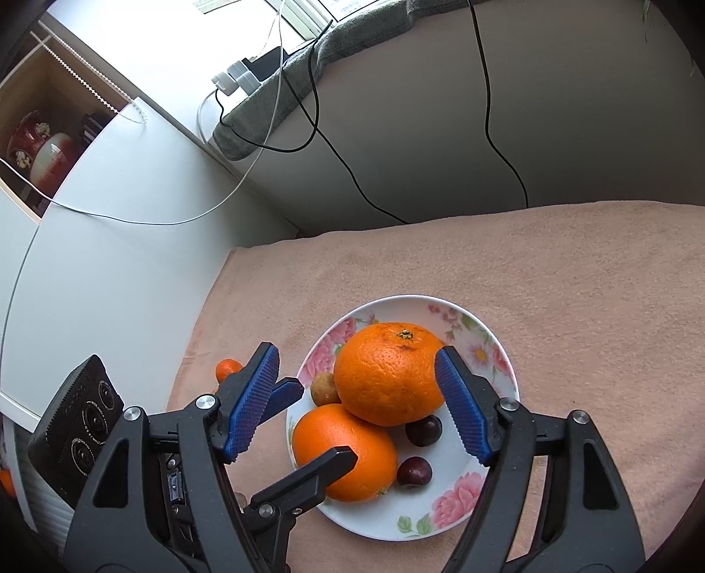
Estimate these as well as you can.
<question>Estimate how far point (150, 133) lies from point (212, 184) in the physical scene.</question>
<answer>18.0 centimetres</answer>
<question>Of point (480, 276) and point (392, 447), which sits deeper in the scene?</question>
<answer>Point (480, 276)</answer>
<question>How far into the scene is point (157, 293), counting from the camera?</question>
<answer>39.3 centimetres</answer>
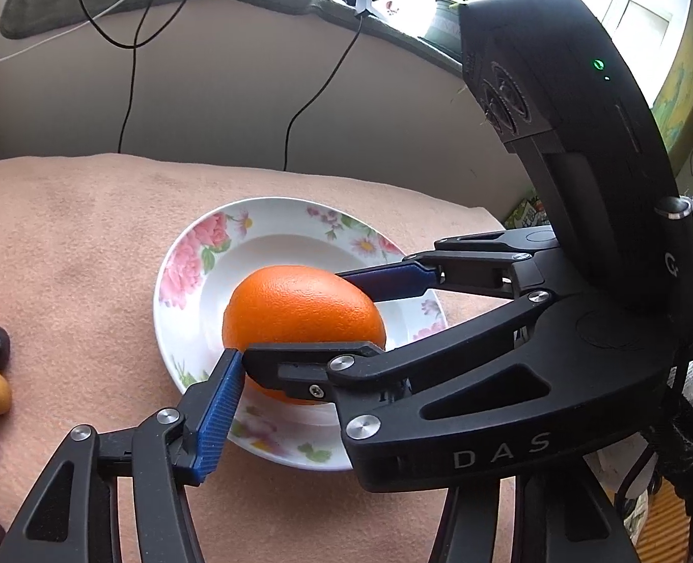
<question>Estimate how far point (436, 177) lies from point (183, 435) in the physical scene.</question>
<answer>61.5 centimetres</answer>
<question>Of point (234, 307) and point (306, 142), which sits deeper in the scene?</question>
<answer>Point (306, 142)</answer>
<question>How far into the scene is point (436, 177), counting from the camera?</question>
<answer>58.4 centimetres</answer>
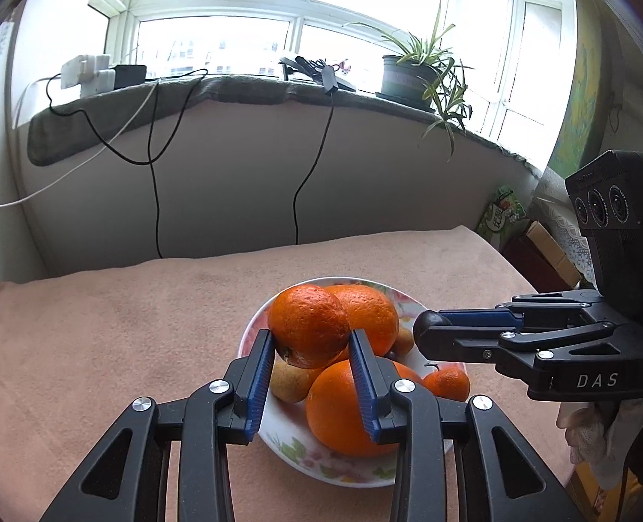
<question>Estimate how far point (283, 94) lies from point (524, 222) in the physical scene.</question>
<answer>81.7 centimetres</answer>
<question>Of point (440, 272) and point (524, 222), which sits deeper in the scene?</question>
<answer>Point (524, 222)</answer>
<question>How far into the scene is point (283, 94), counting from the camera?</question>
<answer>32.2 centimetres</answer>
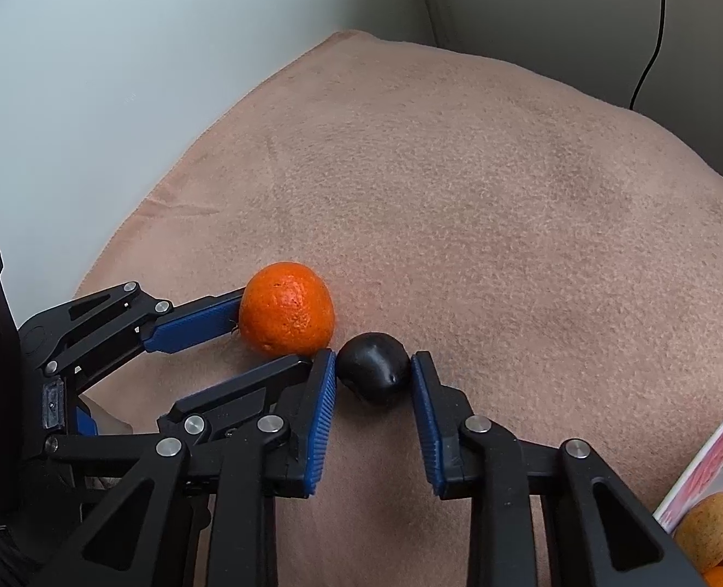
<question>Estimate how far point (361, 131) lies from point (404, 391) in the physical scene.</question>
<answer>14.7 centimetres</answer>
<question>Of point (365, 376) and point (280, 39), which sits deeper in the scene?</question>
<answer>Point (280, 39)</answer>
<question>How far into the scene is point (549, 159), counting from the camera?</question>
<answer>13.4 centimetres</answer>
